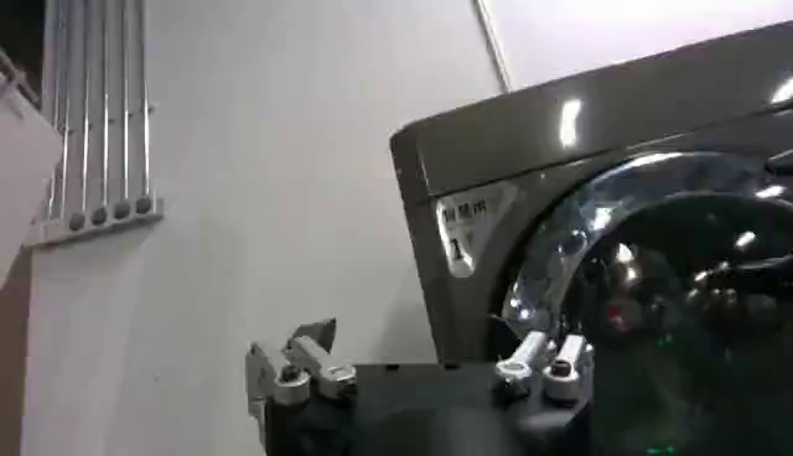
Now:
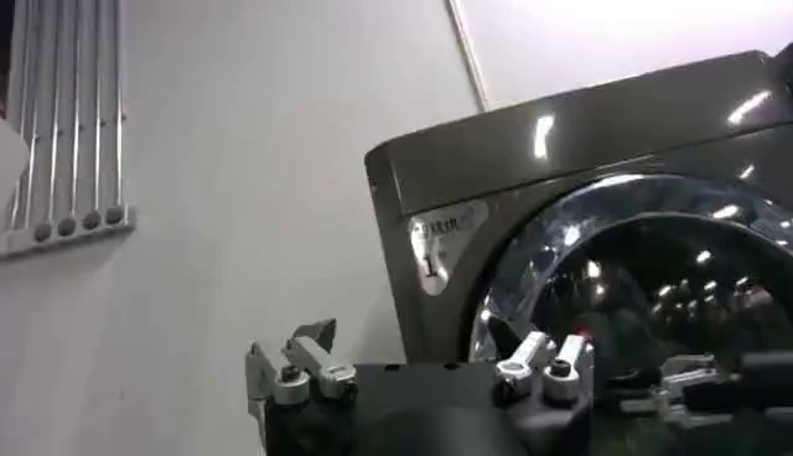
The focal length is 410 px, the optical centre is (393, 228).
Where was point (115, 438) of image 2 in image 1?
[149, 418]
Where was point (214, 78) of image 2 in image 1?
[237, 68]
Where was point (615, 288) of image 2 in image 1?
[648, 272]
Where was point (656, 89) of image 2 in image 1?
[695, 63]
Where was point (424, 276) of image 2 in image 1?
[451, 259]
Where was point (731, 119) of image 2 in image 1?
[776, 94]
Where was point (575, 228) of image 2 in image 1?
[608, 209]
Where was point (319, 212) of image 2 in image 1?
[341, 200]
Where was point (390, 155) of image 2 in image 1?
[417, 136]
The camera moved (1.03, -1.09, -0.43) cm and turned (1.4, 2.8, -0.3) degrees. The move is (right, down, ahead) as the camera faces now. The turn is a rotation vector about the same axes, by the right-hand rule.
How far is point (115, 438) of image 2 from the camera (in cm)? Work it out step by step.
In image 1: (149, 418)
Lens distortion: small
Corrected for the turn = (149, 418) rotated by (-1.4, -2.8, 0.3) degrees = (117, 435)
Disparity in y = 435 − 438 = -3 px, too small to triangulate
Depth by eye ≈ 136.1 cm
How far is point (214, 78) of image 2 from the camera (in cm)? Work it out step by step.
In image 1: (237, 68)
Lens distortion: small
Corrected for the turn = (237, 68) rotated by (-1.4, -2.8, 0.3) degrees = (216, 76)
Disparity in x = 216 − 214 = 2 px, too small to triangulate
Depth by eye ≈ 176.3 cm
